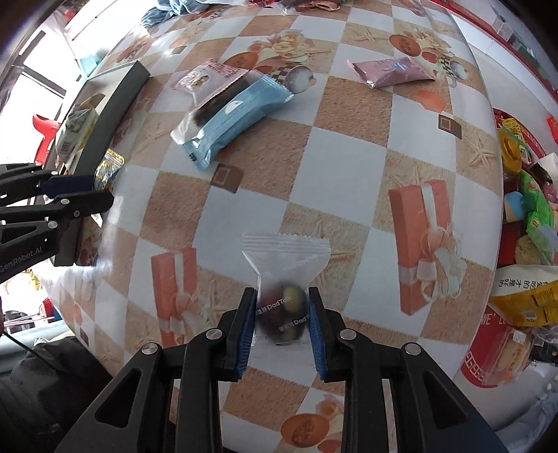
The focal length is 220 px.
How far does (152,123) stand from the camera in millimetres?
179

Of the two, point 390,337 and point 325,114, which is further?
point 325,114

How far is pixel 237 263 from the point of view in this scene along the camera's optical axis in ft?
0.51

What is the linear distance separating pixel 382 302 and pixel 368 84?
17.6 cm

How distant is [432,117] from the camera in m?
0.13

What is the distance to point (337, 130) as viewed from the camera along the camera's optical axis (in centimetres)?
14.9

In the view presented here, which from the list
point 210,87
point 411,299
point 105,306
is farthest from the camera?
point 105,306

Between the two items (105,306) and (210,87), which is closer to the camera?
(210,87)

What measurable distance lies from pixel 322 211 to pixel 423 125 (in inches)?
4.80

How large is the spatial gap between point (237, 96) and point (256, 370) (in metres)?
0.22

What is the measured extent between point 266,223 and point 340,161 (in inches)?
2.81

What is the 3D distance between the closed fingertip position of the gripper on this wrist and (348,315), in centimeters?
5.1

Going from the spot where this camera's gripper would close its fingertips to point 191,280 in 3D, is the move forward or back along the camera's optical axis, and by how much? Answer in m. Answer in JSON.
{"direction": "forward", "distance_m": 0.030}

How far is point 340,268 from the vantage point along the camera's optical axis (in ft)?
0.47

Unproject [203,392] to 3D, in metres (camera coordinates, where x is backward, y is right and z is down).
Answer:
(-0.045, -0.021, 0.042)

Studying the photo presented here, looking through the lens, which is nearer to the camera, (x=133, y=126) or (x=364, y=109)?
(x=364, y=109)

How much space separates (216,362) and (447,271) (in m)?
0.16

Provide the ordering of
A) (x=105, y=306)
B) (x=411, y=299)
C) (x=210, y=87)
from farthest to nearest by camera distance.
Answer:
(x=105, y=306) > (x=210, y=87) > (x=411, y=299)

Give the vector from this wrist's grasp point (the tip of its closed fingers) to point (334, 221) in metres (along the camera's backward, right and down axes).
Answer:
(-0.016, 0.036, -0.048)

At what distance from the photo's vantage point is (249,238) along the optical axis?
11.2cm

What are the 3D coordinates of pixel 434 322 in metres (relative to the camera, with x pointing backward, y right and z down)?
(-0.122, 0.114, 0.063)

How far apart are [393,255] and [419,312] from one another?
4.8cm

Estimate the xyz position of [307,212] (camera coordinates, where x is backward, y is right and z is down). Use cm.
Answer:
(-14.9, 1.9, -1.8)

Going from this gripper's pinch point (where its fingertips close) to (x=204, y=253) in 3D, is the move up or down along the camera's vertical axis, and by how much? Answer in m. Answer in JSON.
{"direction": "up", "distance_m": 0.024}

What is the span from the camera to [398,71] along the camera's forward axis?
0.13 m

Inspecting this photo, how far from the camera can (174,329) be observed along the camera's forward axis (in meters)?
0.16

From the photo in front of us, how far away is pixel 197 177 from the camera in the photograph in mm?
164
